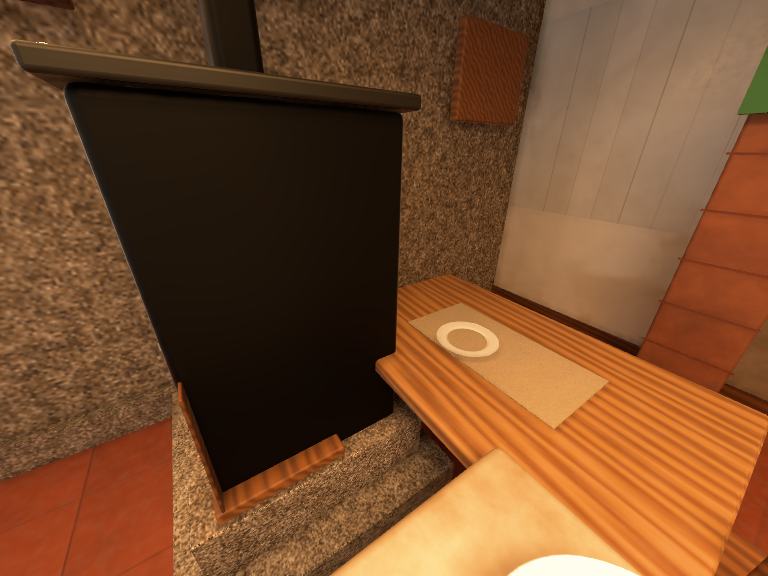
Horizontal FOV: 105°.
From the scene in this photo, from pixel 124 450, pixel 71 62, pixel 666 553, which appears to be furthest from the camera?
pixel 124 450

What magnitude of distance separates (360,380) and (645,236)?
7.816 ft

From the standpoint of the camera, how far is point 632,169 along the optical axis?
213.3 cm

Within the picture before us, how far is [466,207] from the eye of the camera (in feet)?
8.827

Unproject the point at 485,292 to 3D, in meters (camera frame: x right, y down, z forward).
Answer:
(0.587, 0.026, 1.695)

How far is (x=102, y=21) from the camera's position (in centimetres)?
116.4

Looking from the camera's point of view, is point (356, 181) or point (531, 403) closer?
point (356, 181)

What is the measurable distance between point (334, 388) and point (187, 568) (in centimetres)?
78.7

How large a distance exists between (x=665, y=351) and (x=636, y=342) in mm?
808

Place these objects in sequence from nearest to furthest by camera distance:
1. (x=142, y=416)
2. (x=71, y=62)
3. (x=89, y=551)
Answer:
1. (x=71, y=62)
2. (x=89, y=551)
3. (x=142, y=416)

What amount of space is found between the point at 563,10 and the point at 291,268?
3026mm

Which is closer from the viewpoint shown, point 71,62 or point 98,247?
point 71,62

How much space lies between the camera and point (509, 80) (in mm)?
2262

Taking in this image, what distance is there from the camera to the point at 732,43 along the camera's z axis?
5.409ft

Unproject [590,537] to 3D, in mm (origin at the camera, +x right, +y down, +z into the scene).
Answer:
(378, 456, 536)

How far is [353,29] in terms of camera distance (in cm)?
166.2

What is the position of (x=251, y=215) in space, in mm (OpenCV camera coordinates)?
(-320, -175, 708)

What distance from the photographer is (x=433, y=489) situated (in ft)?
4.383

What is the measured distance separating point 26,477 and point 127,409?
18.59 inches

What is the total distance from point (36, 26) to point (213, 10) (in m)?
0.913

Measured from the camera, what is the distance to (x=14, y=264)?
1.267 metres

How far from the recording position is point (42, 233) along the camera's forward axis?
128.0cm

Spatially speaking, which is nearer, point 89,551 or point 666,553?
point 666,553
